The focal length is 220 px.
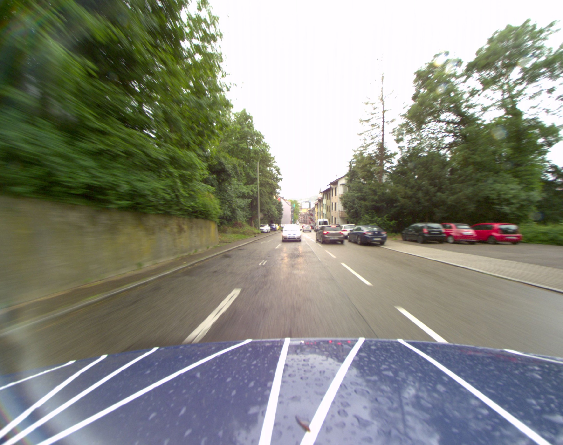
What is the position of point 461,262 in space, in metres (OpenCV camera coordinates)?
(7.55, 1.66, 8.92)

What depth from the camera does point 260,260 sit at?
10.4 metres

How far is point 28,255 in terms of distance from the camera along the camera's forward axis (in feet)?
15.4

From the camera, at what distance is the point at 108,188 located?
634 cm

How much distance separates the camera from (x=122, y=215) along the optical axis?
7209mm

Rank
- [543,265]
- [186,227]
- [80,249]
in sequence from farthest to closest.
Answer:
[186,227] > [543,265] > [80,249]

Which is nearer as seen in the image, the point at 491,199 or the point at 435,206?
the point at 435,206

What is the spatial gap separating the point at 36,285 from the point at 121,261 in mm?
2269

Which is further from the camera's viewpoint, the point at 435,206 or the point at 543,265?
the point at 435,206

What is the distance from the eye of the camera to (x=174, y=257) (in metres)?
9.85

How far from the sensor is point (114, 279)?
6743 millimetres

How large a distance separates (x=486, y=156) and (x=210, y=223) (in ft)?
88.0

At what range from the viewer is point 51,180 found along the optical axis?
4.82 meters

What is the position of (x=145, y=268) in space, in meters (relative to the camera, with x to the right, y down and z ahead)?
(-4.91, 1.67, 8.09)

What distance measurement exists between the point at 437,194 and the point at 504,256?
11.0 m

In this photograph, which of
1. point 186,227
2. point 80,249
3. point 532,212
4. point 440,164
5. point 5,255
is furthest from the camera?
point 532,212

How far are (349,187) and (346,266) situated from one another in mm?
23891

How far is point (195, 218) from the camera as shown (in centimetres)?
1234

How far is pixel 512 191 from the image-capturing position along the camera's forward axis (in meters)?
18.3

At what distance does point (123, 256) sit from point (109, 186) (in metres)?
2.34

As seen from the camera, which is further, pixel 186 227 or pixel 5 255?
pixel 186 227

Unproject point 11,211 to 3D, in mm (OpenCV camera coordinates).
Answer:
(-5273, -202, 4486)

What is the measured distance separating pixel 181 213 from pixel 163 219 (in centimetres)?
119
